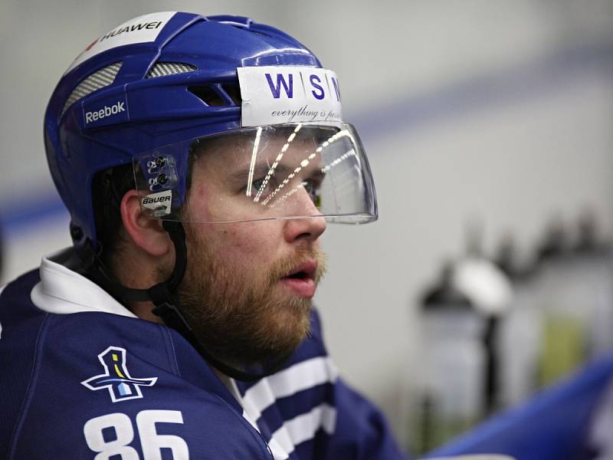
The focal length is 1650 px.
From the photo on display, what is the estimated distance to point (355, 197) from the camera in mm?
2262

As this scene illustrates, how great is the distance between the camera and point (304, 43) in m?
4.62

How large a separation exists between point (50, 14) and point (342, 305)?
72.2 inches

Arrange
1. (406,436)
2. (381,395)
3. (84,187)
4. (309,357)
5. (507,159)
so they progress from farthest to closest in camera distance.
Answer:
(507,159) > (381,395) > (406,436) > (309,357) > (84,187)

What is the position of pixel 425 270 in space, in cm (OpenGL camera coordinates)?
(42, -14, -587)

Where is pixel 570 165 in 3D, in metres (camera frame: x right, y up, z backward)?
(1.26, 0.30, -7.85)

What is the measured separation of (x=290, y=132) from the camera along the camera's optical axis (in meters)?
2.10

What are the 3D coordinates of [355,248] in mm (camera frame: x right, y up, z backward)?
(155, -57, -5172)

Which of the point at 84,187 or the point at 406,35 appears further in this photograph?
the point at 406,35

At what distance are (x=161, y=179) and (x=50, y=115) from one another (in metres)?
0.29

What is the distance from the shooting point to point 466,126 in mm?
6281

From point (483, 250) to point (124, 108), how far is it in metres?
4.34

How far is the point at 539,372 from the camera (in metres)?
4.77

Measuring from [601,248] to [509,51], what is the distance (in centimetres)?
124

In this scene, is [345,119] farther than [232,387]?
Yes

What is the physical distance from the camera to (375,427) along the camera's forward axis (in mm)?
2842

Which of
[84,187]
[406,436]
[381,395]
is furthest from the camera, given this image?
[381,395]

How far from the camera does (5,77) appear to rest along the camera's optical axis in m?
3.41

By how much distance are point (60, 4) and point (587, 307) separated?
228 cm

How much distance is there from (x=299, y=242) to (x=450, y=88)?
3.94 m

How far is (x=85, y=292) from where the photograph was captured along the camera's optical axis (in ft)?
6.62

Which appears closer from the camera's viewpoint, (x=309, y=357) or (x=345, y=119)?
(x=309, y=357)

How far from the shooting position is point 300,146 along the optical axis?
2129mm
